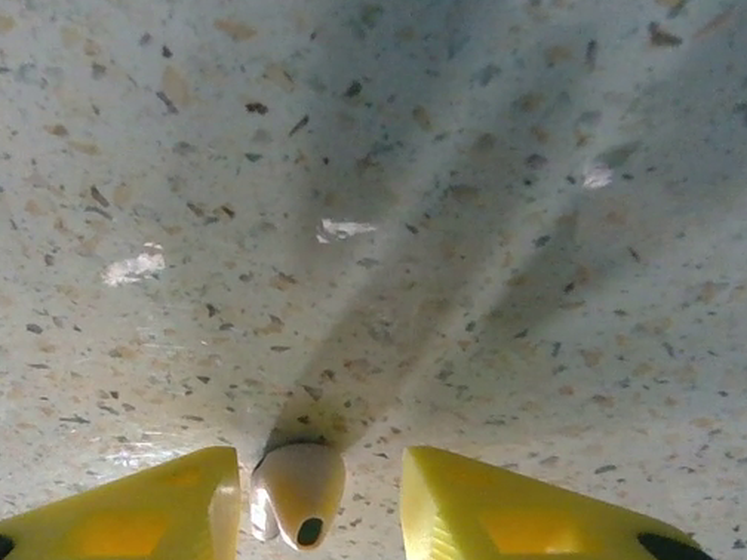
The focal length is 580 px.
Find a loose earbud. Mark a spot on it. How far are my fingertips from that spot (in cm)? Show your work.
Where the fingertips would meet: pixel (319, 474), depth: about 9.3 cm
Loose earbud: pixel (300, 491), depth: about 8.9 cm
Ahead = object depth - fingertip depth = 8.9 - 9.3 = -0.4 cm
Right of the fingertips: about -0.3 cm
Down from the fingertips: about 0.1 cm
Straight-line distance = sqrt(ahead^2 + right^2 + down^2) = sqrt((-0.4)^2 + (-0.3)^2 + 0.1^2) = 0.5 cm
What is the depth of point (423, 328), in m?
0.080
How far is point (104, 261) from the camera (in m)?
0.079
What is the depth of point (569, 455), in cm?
9.4
